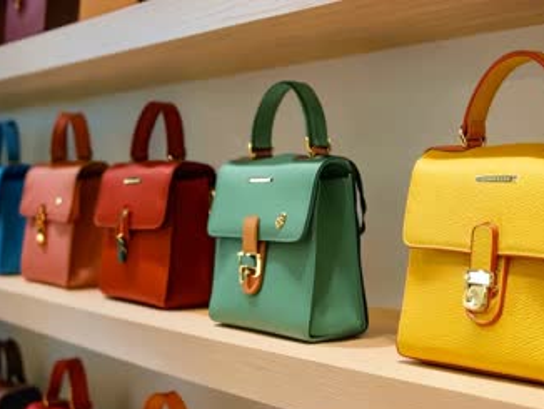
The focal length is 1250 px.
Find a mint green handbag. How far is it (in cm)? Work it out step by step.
Pixel: (289, 232)
Edges: (282, 82), (292, 336)
Size in pixels = √((292 − 282)² + (336 − 82)²) = 254 px
True size ≈ 27.4 cm
Depth = focal length × true size ÷ size in pixels = 1250 × 27.4 ÷ 254 = 134.8 cm
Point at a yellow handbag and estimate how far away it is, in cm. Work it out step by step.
Pixel: (524, 251)
Edges: (508, 54), (541, 381)
Size in pixels = √((541 − 508)² + (381 − 54)²) = 329 px
True size ≈ 30.3 cm
Depth = focal length × true size ÷ size in pixels = 1250 × 30.3 ÷ 329 = 115.1 cm
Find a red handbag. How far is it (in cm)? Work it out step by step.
Pixel: (157, 221)
Edges: (156, 102), (157, 306)
Size in pixels = √((157 − 156)² + (306 − 102)²) = 204 px
True size ≈ 25.5 cm
Depth = focal length × true size ÷ size in pixels = 1250 × 25.5 ÷ 204 = 156.2 cm
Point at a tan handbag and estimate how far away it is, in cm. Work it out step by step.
Pixel: (62, 212)
Edges: (57, 284), (70, 114)
Size in pixels = √((70 − 57)² + (284 − 114)²) = 170 px
True size ≈ 24.1 cm
Depth = focal length × true size ÷ size in pixels = 1250 × 24.1 ÷ 170 = 177.2 cm
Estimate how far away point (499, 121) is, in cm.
142.6
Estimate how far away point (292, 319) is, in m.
1.32
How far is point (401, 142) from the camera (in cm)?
152.7
